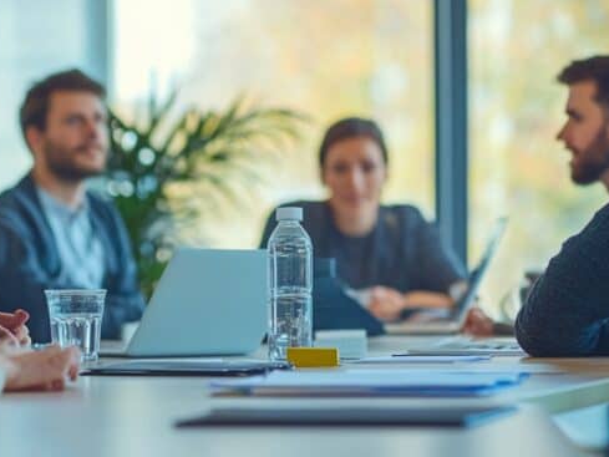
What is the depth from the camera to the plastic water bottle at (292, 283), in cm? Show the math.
Opposite edges: (284, 206), (284, 360)
Physical size across the view: about 28.7 cm
Apparent size = 360 - 206 = 154 px
Focal length: about 2180 px
Depth = focal length * physical size / apparent size = 2180 * 28.7 / 154 = 406.3 cm
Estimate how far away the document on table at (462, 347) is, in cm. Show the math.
Opposite edges: (399, 353), (525, 353)
Physical size across the view: about 23.7 cm
Apparent size = 525 - 399 = 126 px
Depth = focal length * physical size / apparent size = 2180 * 23.7 / 126 = 410.0 cm
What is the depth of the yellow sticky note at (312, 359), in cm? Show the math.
Opposite edges: (286, 357), (339, 357)
Physical size across the view: about 8.5 cm
Apparent size = 339 - 286 = 53 px
Depth = focal length * physical size / apparent size = 2180 * 8.5 / 53 = 349.6 cm
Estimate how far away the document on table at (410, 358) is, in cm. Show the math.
Opposite edges: (348, 360), (486, 360)
Physical size across the view: about 22.8 cm
Apparent size = 486 - 348 = 138 px
Depth = focal length * physical size / apparent size = 2180 * 22.8 / 138 = 360.2 cm
